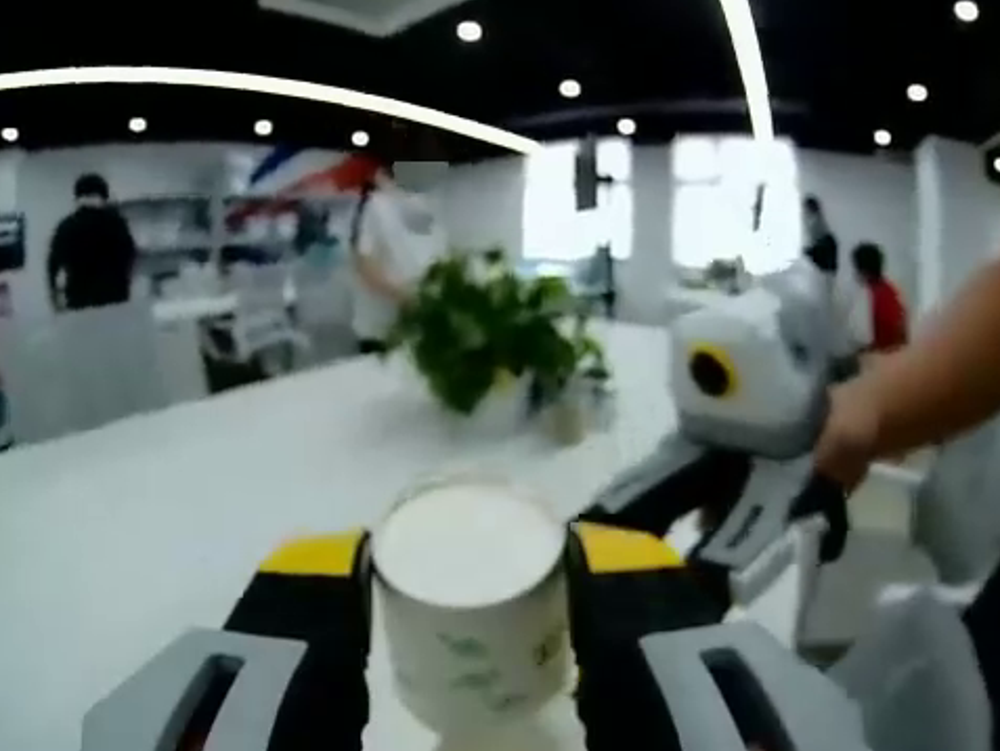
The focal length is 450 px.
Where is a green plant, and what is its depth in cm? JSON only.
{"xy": [479, 324], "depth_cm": 70.0}
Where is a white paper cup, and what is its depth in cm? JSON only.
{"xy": [468, 550], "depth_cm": 10.4}
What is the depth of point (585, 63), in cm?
369.8
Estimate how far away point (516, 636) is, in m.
0.093
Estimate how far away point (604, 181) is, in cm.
193.5
